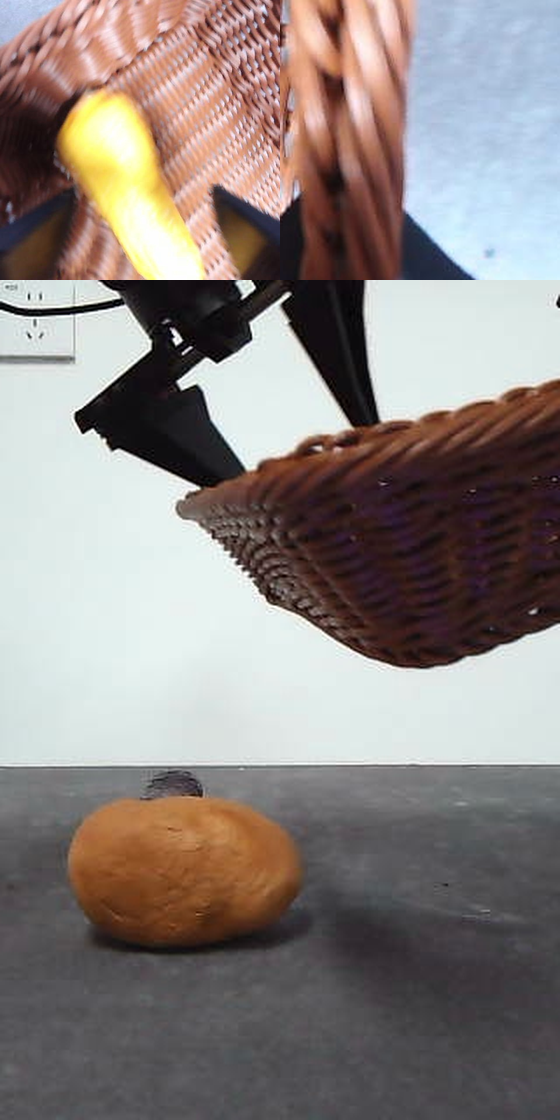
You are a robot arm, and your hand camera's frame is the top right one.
Please estimate how far the spot at (393,279) lies from the spot at (466,24). Report lengths in inches. Digits only. 8.9
Please estimate how far the spot at (319,122) lies from the spot at (303,6). Report lengths in inches. Digits only. 0.6
Please estimate how far the spot at (304,213) lies from the spot at (559,260). Report lengths in inches. Digits only. 10.1
The spot at (393,279) vs the spot at (519,77), which is nearer the lens? spot at (393,279)
Report the depth value at the spot at (303,6). Report lengths in inches. Digits only. 3.1
Which has the lower depth value, the spot at (466,24) or the spot at (304,213)? spot at (304,213)
